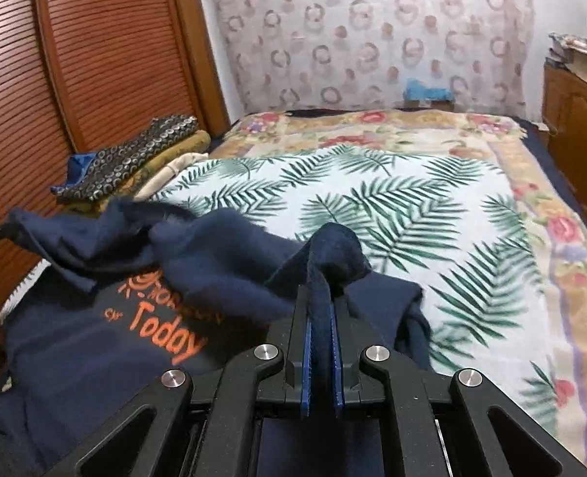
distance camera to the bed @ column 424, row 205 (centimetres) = 30
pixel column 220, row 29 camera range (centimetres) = 188
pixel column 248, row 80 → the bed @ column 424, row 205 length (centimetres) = 224
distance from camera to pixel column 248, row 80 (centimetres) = 212
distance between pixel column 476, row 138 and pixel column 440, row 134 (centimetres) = 15
